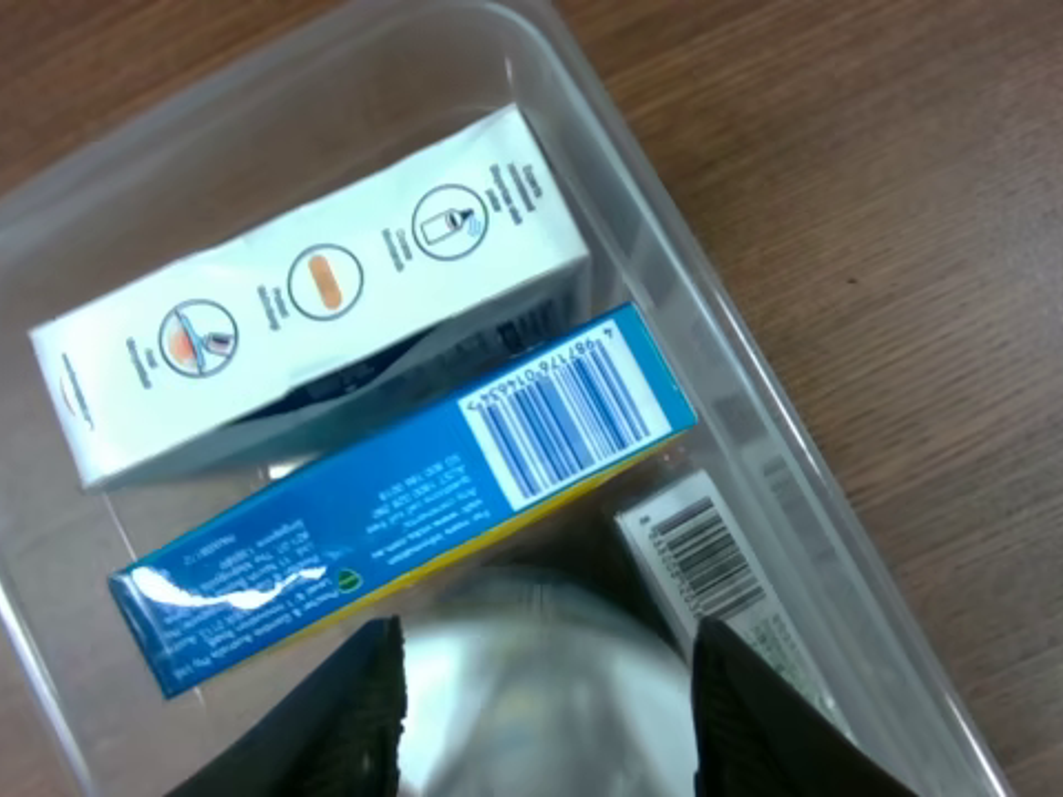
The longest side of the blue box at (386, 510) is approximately 4 in.
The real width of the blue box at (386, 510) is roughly 1 in.
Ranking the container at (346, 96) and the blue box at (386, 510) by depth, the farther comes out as the container.
